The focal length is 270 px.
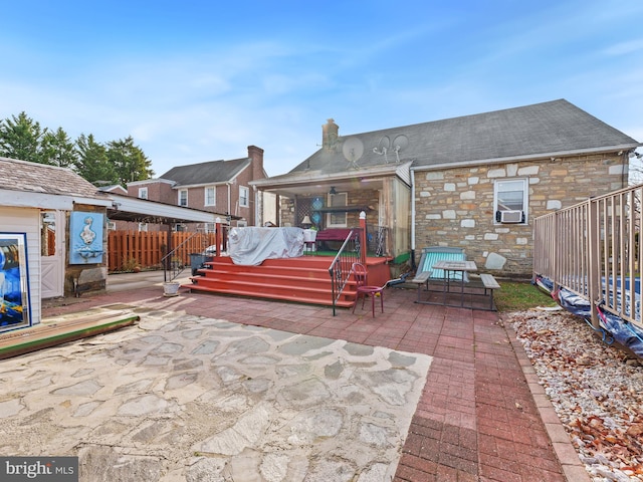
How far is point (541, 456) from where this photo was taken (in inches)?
71.2

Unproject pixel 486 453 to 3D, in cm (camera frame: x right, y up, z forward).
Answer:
(113, -145, 183)

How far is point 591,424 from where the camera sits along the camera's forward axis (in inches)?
81.5

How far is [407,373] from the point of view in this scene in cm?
299

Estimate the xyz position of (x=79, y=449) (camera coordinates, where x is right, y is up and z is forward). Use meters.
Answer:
(-1.62, -1.40, 1.81)

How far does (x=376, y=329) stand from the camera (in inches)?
174

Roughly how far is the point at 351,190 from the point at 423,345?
8.10 meters

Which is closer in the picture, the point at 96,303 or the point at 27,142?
the point at 96,303

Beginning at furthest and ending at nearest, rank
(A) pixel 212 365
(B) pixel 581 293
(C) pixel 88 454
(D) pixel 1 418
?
1. (B) pixel 581 293
2. (A) pixel 212 365
3. (D) pixel 1 418
4. (C) pixel 88 454

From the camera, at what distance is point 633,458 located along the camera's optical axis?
172cm

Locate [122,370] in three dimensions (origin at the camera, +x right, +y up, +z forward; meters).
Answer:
(-2.23, -1.44, 3.01)

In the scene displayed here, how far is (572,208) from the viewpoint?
4324mm

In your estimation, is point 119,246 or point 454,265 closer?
point 454,265

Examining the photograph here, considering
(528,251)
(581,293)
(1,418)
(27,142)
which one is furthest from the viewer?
(27,142)

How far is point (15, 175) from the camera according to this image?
5.64 metres

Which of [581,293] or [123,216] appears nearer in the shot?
[581,293]

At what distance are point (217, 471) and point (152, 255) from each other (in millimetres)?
14041

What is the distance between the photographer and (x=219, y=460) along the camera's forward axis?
1.74 m

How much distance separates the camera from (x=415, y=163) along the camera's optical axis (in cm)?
1008

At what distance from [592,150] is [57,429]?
40.1 feet

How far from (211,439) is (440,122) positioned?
14060 mm

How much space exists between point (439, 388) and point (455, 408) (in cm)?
33

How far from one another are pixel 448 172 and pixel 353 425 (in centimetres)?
942
